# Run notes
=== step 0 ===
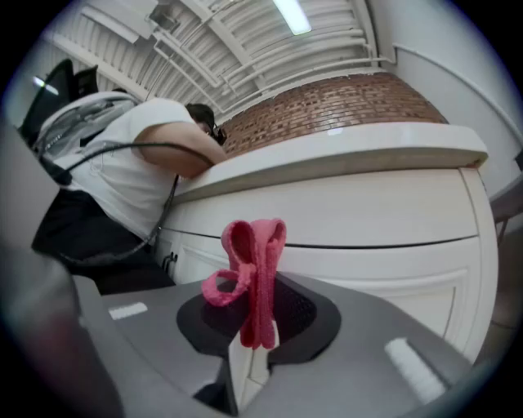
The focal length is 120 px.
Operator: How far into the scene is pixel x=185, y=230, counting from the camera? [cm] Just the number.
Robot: 30.1
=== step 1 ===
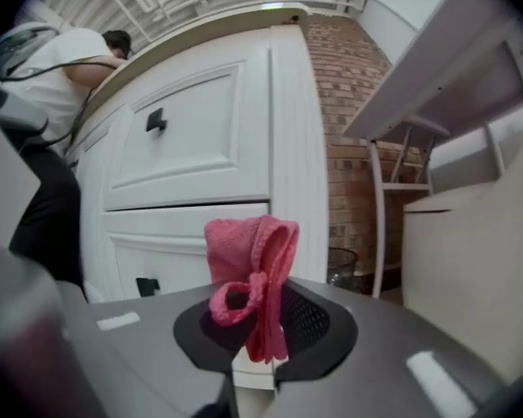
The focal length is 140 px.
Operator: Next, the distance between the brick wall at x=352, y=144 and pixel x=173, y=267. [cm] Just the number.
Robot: 77.3
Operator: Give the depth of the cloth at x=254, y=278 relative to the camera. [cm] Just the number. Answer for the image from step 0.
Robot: 8.3
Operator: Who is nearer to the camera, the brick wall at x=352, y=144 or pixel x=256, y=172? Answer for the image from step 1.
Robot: pixel x=256, y=172
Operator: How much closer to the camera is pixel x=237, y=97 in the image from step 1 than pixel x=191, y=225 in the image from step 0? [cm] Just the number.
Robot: 15.8
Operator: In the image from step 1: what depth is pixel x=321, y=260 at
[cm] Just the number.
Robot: 11.2
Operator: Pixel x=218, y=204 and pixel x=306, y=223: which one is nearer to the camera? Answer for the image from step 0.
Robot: pixel x=306, y=223
